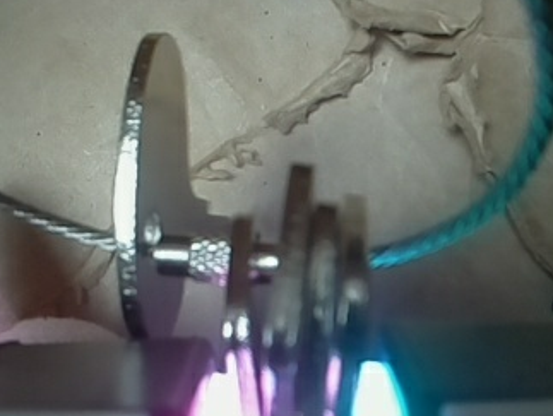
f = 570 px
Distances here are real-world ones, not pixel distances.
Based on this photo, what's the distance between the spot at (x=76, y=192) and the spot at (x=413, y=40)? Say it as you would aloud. Sixty-nine millimetres.
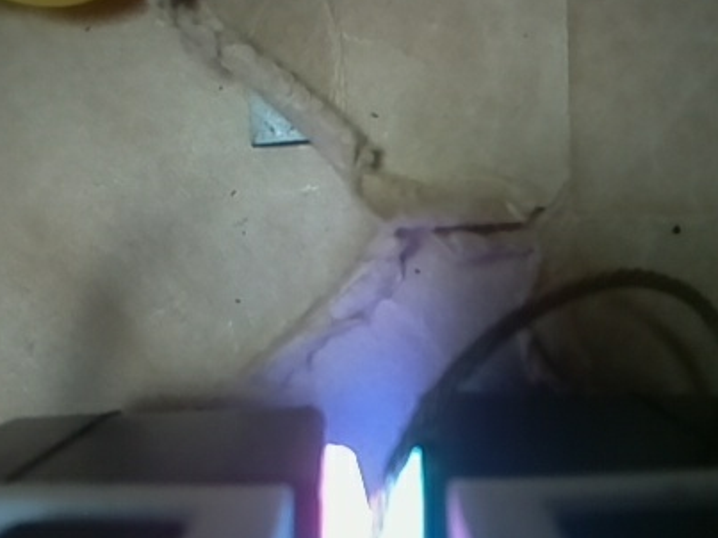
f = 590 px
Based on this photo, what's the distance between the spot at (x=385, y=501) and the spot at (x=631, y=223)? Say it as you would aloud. Forty-three millimetres.
